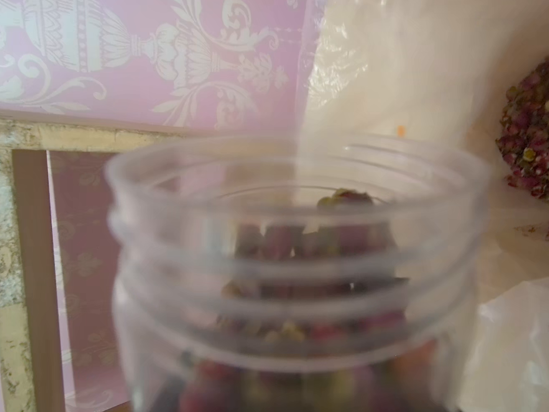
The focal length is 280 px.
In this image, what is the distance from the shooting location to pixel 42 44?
0.326 metres

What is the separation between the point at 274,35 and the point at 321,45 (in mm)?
332

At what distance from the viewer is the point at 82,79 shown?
35.1cm

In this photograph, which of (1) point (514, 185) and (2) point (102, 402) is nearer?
(1) point (514, 185)

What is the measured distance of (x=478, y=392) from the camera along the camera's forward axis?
110 millimetres

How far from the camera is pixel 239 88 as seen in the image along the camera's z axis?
446 mm

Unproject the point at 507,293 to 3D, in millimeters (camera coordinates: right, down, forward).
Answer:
(118, 41, 133)

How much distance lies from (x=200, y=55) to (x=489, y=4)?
1.137ft

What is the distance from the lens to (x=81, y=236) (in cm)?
40.1

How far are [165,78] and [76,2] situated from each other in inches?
4.35

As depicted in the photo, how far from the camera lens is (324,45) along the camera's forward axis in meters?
0.165

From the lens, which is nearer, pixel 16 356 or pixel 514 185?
pixel 16 356

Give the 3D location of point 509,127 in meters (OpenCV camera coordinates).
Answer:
(0.241, -0.075, 0.267)

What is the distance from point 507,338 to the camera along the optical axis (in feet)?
0.376

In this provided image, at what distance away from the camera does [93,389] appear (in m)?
0.469

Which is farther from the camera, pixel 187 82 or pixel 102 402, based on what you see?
pixel 102 402

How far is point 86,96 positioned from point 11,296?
0.260 meters
